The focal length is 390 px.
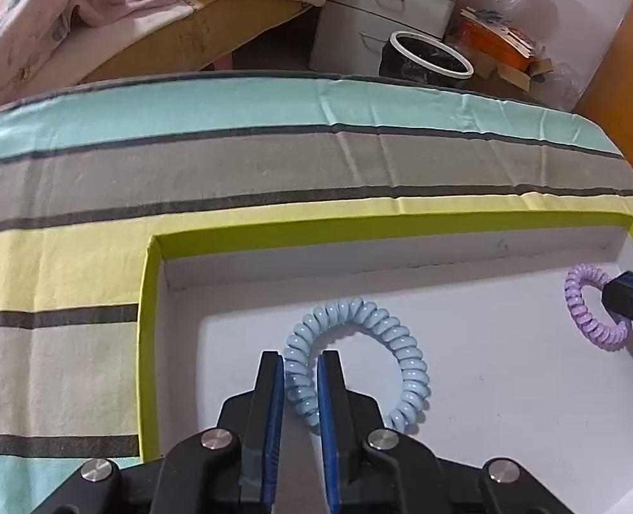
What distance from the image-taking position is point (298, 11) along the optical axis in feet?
3.210

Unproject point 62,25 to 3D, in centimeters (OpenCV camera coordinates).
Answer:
(-37.8, -35.3, 42.0)

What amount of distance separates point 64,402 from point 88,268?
2.28 inches

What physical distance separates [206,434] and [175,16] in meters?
0.751

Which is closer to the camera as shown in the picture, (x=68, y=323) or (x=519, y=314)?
(x=68, y=323)

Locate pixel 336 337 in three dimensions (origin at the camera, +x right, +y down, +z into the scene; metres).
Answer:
(0.008, 0.031, 0.146)

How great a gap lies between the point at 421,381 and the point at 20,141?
0.247 metres

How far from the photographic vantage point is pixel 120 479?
0.064m

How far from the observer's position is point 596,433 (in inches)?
5.46

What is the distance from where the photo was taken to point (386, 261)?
16.2 centimetres

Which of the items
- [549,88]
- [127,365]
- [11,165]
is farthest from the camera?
[549,88]

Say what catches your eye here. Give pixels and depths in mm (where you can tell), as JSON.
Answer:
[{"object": "purple bracelet", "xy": [586, 320]}, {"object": "light-blue spiral bracelet", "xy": [398, 345]}, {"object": "striped cloth", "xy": [54, 261], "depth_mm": 143}, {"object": "shallow lime-rimmed tray", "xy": [146, 326], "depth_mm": 108}, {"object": "bin", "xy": [427, 54]}]

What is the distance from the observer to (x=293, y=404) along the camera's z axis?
5.02 inches

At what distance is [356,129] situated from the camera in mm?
227

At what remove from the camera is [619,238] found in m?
0.206

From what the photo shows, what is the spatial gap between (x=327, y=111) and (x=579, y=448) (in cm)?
23.1

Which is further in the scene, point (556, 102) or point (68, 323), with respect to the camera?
point (556, 102)

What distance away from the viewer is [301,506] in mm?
109
